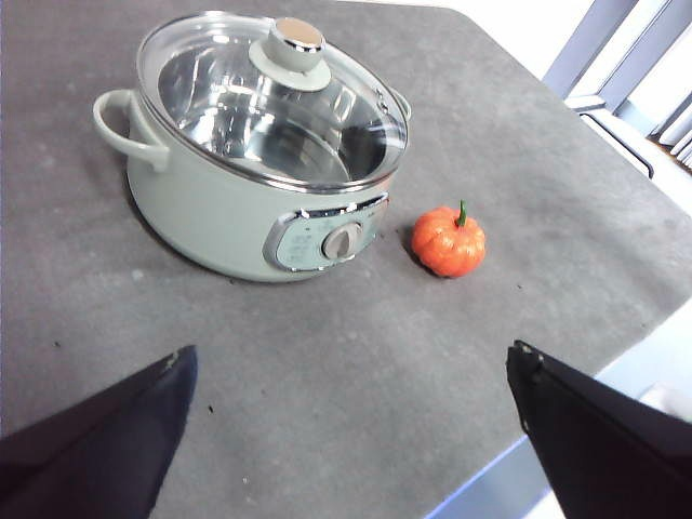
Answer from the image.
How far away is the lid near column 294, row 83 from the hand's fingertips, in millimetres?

313 millimetres

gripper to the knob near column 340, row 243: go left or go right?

left

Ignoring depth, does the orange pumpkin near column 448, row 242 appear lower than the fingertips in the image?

no

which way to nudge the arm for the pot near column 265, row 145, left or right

left

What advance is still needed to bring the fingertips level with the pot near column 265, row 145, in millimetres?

426 millimetres

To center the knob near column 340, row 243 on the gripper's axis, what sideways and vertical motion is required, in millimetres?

12 millimetres left / 61 millimetres down

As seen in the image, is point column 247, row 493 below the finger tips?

yes

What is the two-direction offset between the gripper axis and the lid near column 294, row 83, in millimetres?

47 millimetres left / 66 millimetres up

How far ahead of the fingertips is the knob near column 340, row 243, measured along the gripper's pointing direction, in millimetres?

281 millimetres

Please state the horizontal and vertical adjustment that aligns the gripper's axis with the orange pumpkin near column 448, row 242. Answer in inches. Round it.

4 inches right / 4 inches down

